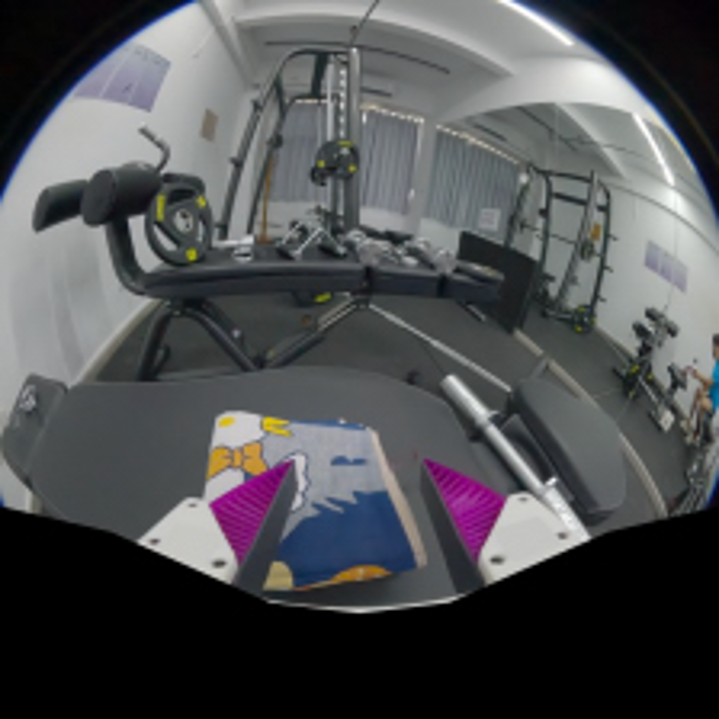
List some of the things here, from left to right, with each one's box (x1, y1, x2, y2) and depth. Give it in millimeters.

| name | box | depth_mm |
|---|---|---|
| black weight bench | [32, 167, 501, 382] | 614 |
| black weight plate | [144, 183, 215, 266] | 600 |
| grey window curtain | [270, 103, 417, 215] | 3653 |
| grey window curtain | [424, 132, 520, 238] | 4136 |

